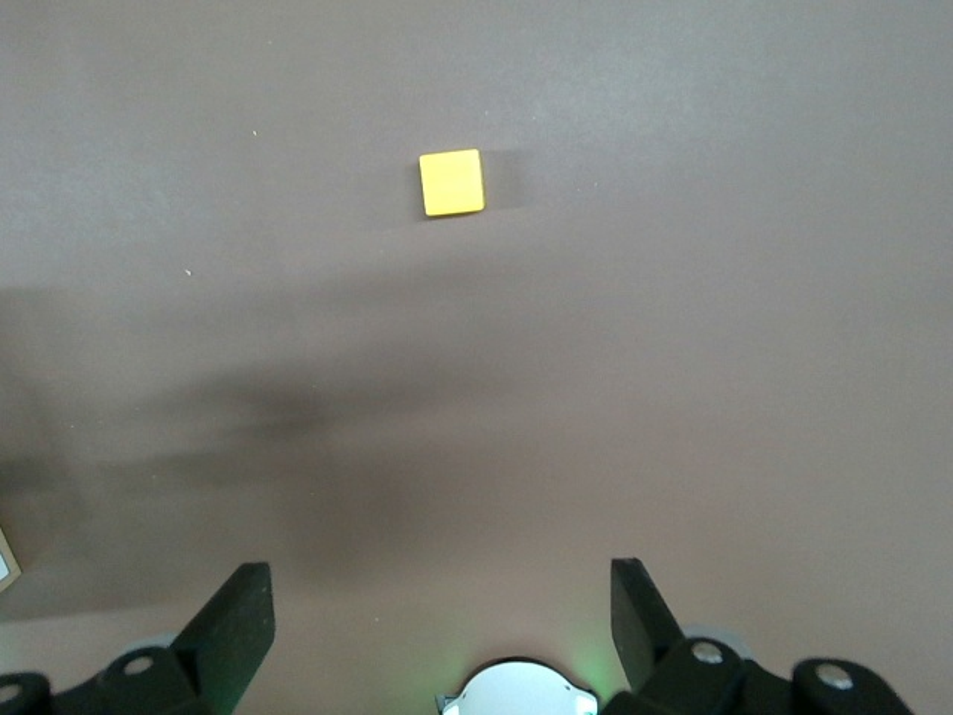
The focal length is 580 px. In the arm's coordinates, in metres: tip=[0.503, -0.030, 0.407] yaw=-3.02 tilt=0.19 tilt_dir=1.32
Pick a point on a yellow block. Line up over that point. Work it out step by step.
Yellow block: pixel (453, 182)
Spot straight below the gripper: (493, 299)
Offset right in the image ≈ -0.032 m
Offset up in the image ≈ 0.109 m
Image right, in the arm's axes = (cos(yaw), sin(yaw)) = (cos(-3.02), sin(-3.02)) = (-0.993, -0.121)
Image up, in the arm's axes = (-sin(yaw), cos(yaw)) = (0.121, -0.993)
Move = offset right × image right + offset up × image up = -0.032 × (-0.993, -0.121) + 0.109 × (0.121, -0.993) = (0.045, -0.104) m
Target = tip + move = (0.503, -0.030) + (0.045, -0.104) = (0.548, -0.134) m
Distance to move = √(0.045² + (-0.104)²) = 0.113 m
Lined up already (within 0.02 m)? 0.113 ≥ 0.02, so no
